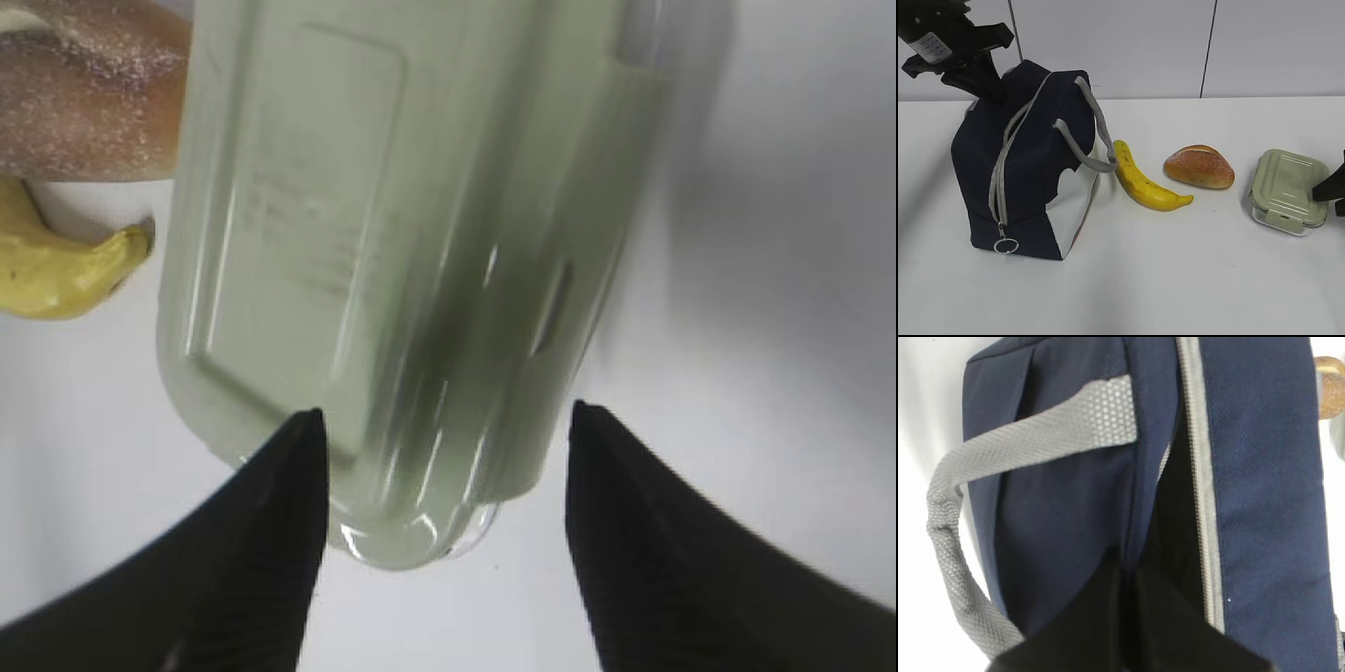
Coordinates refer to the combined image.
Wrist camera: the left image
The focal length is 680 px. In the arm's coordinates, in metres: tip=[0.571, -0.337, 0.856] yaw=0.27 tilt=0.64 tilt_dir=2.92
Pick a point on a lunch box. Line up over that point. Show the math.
Lunch box: pixel (392, 238)
Spot straight below the gripper: (499, 424)
Gap right in the picture: about -0.021 m
Gap up in the picture: about 0.037 m
Picture right, in the arm's axes = (cos(yaw), sin(yaw)) = (cos(0.27), sin(0.27)) = (0.964, 0.267)
Picture up, in the arm's axes = (-sin(yaw), cos(yaw)) = (-0.267, 0.964)
Move = gap right * picture right + gap up * picture up = -0.021 * (0.964, 0.267) + 0.037 * (-0.267, 0.964) = (-0.030, 0.030) m
Goal = tip + move = (0.571, -0.337) + (-0.030, 0.030) = (0.541, -0.307) m
Distance to move = sqrt((-0.030)^2 + 0.030^2) = 0.042 m
Lined up to begin with (within 0.02 m)? 0.042 >= 0.02, so no
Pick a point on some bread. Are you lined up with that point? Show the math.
Bread: pixel (83, 98)
Spot straight below the gripper: (499, 424)
Gap right in the picture: about -0.142 m
Gap up in the picture: about 0.076 m
Picture right, in the arm's axes = (cos(yaw), sin(yaw)) = (cos(0.27), sin(0.27)) = (0.964, 0.267)
Picture up, in the arm's axes = (-sin(yaw), cos(yaw)) = (-0.267, 0.964)
Move = gap right * picture right + gap up * picture up = -0.142 * (0.964, 0.267) + 0.076 * (-0.267, 0.964) = (-0.157, 0.035) m
Goal = tip + move = (0.571, -0.337) + (-0.157, 0.035) = (0.414, -0.302) m
Distance to move = sqrt((-0.157)^2 + 0.035^2) = 0.161 m
Lined up (within 0.02 m)? 0.161 >= 0.02, so no
